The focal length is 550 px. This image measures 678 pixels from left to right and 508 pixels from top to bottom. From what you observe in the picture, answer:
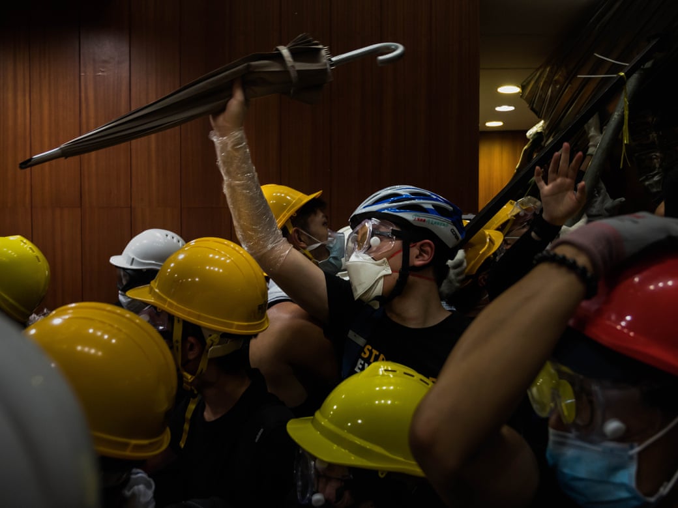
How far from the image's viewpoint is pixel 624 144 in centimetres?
225

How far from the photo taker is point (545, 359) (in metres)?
0.86

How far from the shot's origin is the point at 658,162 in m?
3.41

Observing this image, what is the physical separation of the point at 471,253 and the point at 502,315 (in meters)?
2.29

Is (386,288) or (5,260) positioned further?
(5,260)

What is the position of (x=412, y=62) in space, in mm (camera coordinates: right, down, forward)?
(678, -1754, 5000)

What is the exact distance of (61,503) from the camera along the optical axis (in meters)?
0.55

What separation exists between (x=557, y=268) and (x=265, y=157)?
172 inches

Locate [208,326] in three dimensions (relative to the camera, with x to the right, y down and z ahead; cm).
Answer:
(-49, 27, 207)

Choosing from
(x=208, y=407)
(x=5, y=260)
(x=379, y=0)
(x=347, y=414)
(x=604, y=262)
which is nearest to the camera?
(x=604, y=262)

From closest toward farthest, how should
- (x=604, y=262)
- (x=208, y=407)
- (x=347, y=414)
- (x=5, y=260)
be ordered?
1. (x=604, y=262)
2. (x=347, y=414)
3. (x=208, y=407)
4. (x=5, y=260)

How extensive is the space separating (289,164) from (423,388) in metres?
3.75

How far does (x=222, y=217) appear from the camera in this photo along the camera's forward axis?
16.6ft

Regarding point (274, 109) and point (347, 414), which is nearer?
point (347, 414)

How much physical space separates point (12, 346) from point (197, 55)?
4.93 m

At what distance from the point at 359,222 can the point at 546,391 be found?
1.31 m

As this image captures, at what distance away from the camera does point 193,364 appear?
209cm

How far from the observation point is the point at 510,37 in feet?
18.6

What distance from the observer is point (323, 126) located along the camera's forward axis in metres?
5.05

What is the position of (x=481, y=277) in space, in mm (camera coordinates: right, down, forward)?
(815, 132, 3112)

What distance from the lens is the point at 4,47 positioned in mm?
5144

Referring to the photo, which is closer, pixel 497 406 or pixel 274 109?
pixel 497 406

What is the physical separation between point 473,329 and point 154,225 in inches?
181
